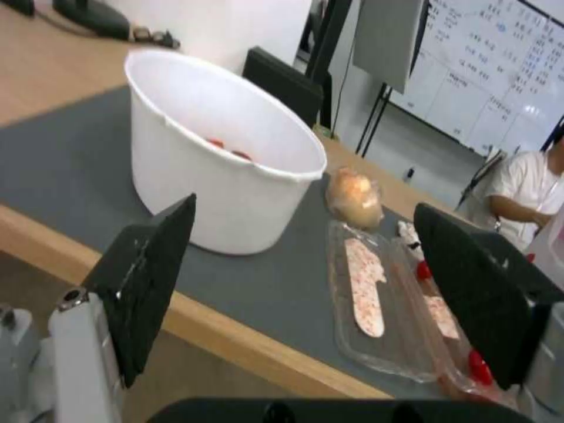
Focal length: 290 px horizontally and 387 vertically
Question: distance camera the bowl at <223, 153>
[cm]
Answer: Approx. 22.8 centimetres

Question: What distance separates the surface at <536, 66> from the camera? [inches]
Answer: Approx. 98.0 inches

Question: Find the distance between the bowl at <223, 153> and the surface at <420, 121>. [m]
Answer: Approx. 3.116 metres

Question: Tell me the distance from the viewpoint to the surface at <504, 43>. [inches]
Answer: Approx. 96.8 inches

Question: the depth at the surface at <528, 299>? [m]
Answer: Approx. 0.067 metres

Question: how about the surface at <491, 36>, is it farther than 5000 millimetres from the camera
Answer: No

